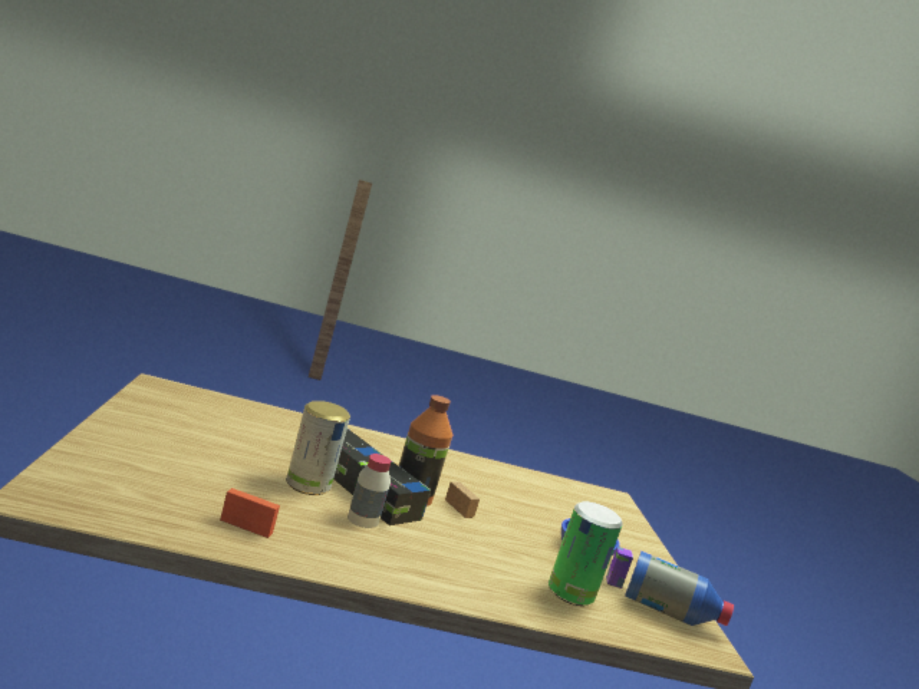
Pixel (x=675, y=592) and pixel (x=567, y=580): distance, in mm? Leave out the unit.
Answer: 150
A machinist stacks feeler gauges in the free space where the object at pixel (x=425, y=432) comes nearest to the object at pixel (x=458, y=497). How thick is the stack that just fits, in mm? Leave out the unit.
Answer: 22
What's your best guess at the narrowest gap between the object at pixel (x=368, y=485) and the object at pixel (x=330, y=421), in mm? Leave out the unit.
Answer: 53
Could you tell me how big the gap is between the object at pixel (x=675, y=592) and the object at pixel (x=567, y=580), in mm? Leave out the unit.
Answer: 42
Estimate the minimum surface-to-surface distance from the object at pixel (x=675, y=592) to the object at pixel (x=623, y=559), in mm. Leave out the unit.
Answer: 7
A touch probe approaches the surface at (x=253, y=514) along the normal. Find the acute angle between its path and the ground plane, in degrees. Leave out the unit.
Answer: 0
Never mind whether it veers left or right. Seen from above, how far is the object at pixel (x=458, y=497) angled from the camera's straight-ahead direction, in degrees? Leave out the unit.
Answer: 39
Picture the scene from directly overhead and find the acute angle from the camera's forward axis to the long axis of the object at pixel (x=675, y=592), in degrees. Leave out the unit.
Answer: 73
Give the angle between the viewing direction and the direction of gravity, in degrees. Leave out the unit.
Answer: 78
